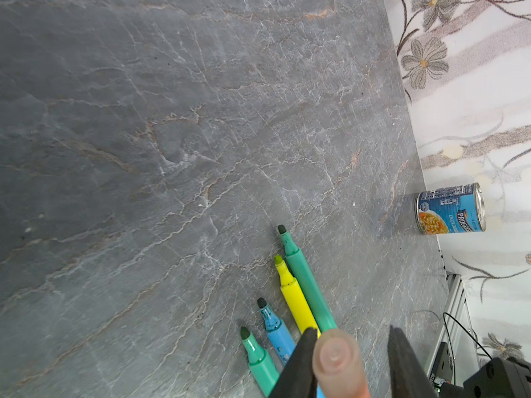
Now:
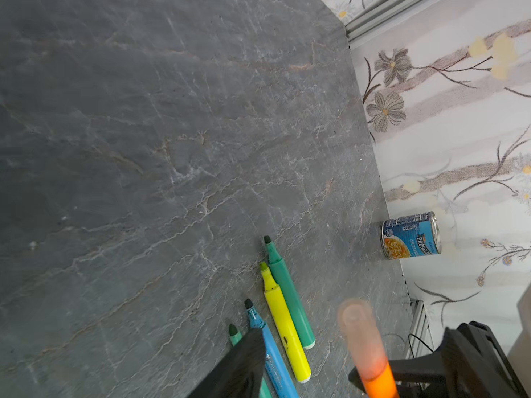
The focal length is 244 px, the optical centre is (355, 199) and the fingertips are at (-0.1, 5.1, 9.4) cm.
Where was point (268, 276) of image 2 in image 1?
[284, 270]
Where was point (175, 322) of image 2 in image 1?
[178, 330]
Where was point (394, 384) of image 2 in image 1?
out of view
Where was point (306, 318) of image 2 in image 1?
[328, 310]
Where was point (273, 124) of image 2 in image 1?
[286, 91]
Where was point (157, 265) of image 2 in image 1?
[151, 271]
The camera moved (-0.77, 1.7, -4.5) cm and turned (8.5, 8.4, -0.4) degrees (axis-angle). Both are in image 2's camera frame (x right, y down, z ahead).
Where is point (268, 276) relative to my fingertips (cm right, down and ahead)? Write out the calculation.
In image 1: (284, 270)
Lens distortion: small
Without the rotation = (284, 270) rotated by (-8.5, -8.4, 0.4) degrees = (237, 316)
Parallax in y = 316 - 276 = 40 px
Pixels from centre = 316 - 199 = 117 px
Depth = (focal length * move down - pixels from centre * move ahead) / parallax = (244 * 1.7 - 117 * (-4.5)) / 40 = (414.8 - (-526.5)) / 40 = 941.3 / 40 = 23.5 cm
Right of the camera ~ -8.3 cm
Down from the camera ~ 7.0 cm
From the fingertips = (right, down, depth) - fingertips = (-8.3, 7.0, 23.5) - (-0.1, 5.1, 9.4) = (-8.2, 1.9, 14.1) cm
If I closed now, would that point be between the fingertips? no
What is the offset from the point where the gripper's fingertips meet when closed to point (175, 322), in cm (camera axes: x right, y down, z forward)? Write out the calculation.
In image 1: (178, 330)
Lens distortion: small
Without the rotation = (178, 330) rotated by (-8.5, -8.4, 0.4) degrees = (90, 403)
Parallax in x = 90 - 175 = -85 px
Pixels from centre = 90 - 355 = -265 px
Depth = (focal length * move right - pixels from centre * move ahead) / parallax = (244 * (-0.77) - (-265) * (-4.5)) / (-85) = (-187.88 - 1192.5) / (-85) = -1380.38 / (-85) = 16.2 cm
Right of the camera ~ -12.0 cm
Down from the camera ~ 7.7 cm
From the fingertips = (right, down, depth) - fingertips = (-12.0, 7.7, 16.2) - (-0.1, 5.1, 9.4) = (-11.9, 2.6, 6.8) cm
If I closed now, would that point be between the fingertips? no
